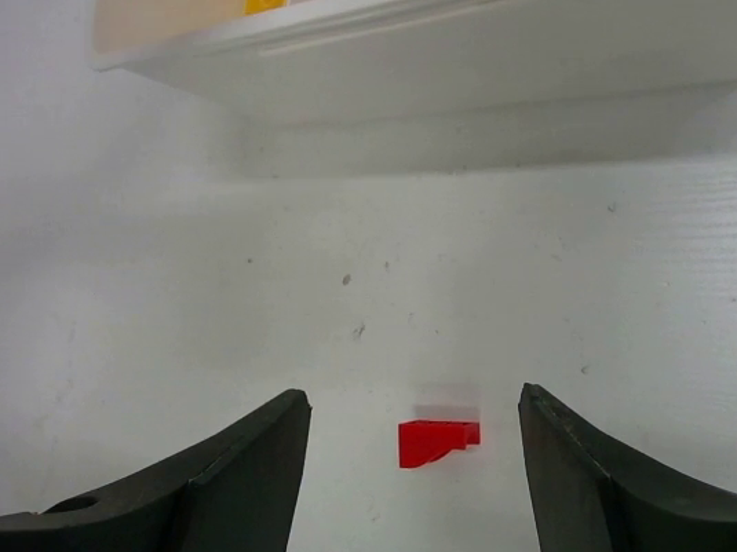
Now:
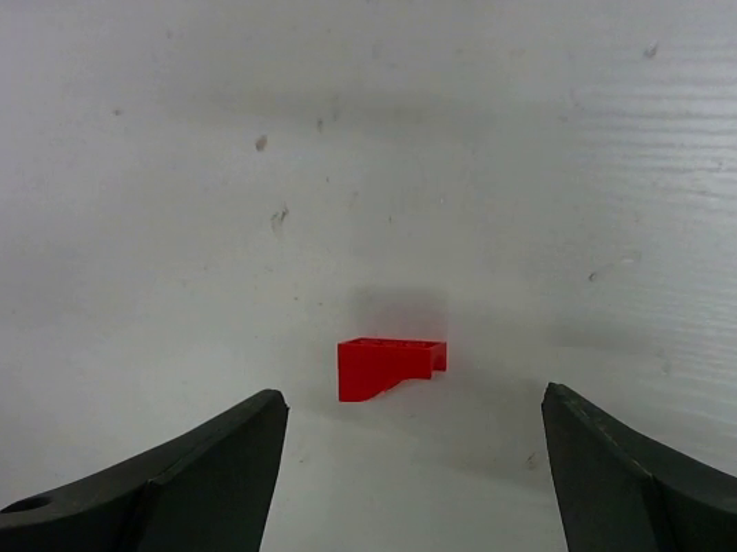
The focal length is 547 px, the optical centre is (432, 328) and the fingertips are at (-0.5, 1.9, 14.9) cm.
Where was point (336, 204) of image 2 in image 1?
[398, 321]
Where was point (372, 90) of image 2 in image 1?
[423, 240]
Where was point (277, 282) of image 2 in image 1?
[356, 380]
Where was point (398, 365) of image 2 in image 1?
[442, 439]
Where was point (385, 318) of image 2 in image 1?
[435, 406]
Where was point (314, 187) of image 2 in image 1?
[383, 310]
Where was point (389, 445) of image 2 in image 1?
[440, 505]
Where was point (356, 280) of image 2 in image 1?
[413, 377]
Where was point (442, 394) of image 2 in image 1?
[479, 463]
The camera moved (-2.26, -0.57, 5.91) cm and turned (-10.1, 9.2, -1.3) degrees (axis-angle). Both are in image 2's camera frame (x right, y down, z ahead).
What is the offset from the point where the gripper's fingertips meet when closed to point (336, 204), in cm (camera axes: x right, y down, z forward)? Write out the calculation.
In image 1: (398, 321)
Lens distortion: small
Without the rotation = (398, 321) rotated by (10.1, -9.2, 1.3) degrees = (308, 220)
Parallax in x = 308 - 336 = -28 px
Pixels from centre = 308 - 432 = -124 px
Depth = (focal length * move right - pixels from centre * move ahead) / parallax = (547 * (-2.26) - (-124) * 5.91) / (-28) = (-1236.22 - (-732.84)) / (-28) = -503.38 / (-28) = 18.0 cm
Right of the camera = (x - centre x) * depth / focal length = (336 - 432) * 18.0 / 547 = -3.2 cm
Down from the camera = (y - centre y) * depth / focal length = (204 - 328) * 18.0 / 547 = -4.1 cm
Offset = (right, down, depth) - fingertips = (-3.2, -4.1, 18.0) - (-0.5, 1.9, 14.9) = (-2.7, -6.0, 3.1) cm
Would the fingertips close on that exact spot? no
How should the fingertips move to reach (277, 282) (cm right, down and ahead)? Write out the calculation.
In image 1: (356, 380)
Lens distortion: small, but there's too little parallax to triangulate reliably
Depth ~ 19.6 cm
Right of the camera = (x - centre x) * depth / focal length = (277 - 432) * 19.6 / 547 = -5.6 cm
Down from the camera = (y - centre y) * depth / focal length = (282 - 328) * 19.6 / 547 = -1.6 cm
Offset = (right, down, depth) - fingertips = (-5.6, -1.6, 19.6) - (-0.5, 1.9, 14.9) = (-5.1, -3.5, 4.7) cm
Would the fingertips close on that exact spot? no
